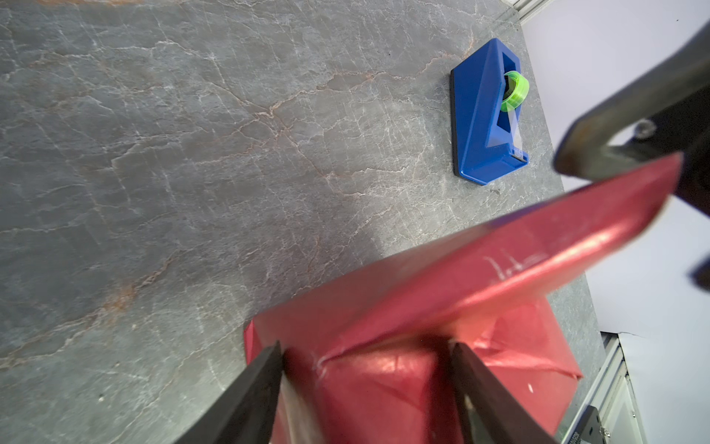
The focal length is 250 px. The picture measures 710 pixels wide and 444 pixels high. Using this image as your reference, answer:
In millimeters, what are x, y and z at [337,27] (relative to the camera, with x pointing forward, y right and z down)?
(259, -23, -185)

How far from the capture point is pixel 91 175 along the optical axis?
143mm

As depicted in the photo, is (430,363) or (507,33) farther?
(507,33)

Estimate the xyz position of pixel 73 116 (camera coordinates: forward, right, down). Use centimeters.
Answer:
(14.3, -16.5, -5.5)

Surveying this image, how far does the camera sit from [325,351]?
0.071 meters

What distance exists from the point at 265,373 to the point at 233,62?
21.1 centimetres

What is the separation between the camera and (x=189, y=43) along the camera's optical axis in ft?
0.598

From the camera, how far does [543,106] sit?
54.7cm

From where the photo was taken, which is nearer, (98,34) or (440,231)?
(98,34)

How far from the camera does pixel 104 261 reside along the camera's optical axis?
0.141 metres

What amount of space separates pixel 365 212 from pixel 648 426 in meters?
0.814

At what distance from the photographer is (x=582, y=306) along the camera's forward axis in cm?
47.7

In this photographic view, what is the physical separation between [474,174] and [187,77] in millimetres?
307

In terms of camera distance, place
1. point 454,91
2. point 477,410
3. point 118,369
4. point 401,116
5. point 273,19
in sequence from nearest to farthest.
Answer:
point 477,410, point 118,369, point 273,19, point 401,116, point 454,91

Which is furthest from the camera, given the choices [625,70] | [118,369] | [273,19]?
[625,70]

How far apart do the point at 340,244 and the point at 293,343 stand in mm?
133

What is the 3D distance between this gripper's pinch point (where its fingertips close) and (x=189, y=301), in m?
0.125

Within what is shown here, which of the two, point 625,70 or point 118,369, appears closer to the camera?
point 118,369

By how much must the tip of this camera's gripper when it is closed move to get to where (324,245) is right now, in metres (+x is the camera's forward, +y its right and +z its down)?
(0.119, -0.029, -0.030)

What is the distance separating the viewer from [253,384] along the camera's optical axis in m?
0.073

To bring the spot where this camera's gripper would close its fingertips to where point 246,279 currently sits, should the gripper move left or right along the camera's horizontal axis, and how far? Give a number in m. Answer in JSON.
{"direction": "left", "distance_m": 0.079}

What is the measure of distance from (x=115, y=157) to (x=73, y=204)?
3.1 centimetres

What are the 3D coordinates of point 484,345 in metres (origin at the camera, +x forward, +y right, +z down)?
(0.101, 0.051, 0.048)

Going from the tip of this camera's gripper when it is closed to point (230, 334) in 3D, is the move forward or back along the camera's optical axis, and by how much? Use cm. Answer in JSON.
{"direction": "forward", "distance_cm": 7.3}

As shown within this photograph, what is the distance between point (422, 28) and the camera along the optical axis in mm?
339

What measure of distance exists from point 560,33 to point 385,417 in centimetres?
74.5

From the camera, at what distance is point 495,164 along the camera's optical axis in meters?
0.295
